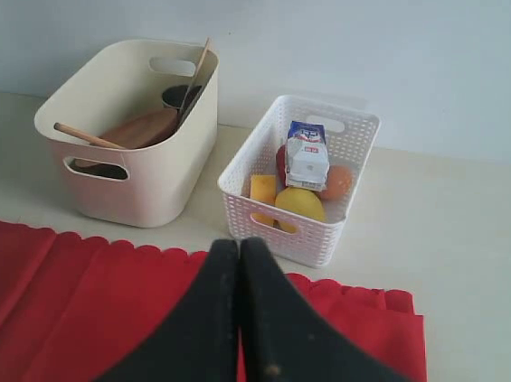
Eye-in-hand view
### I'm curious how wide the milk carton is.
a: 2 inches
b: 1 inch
a

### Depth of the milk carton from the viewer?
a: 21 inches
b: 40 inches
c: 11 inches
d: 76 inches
a

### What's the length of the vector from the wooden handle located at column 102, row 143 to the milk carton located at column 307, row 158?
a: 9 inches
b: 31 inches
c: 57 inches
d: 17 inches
a

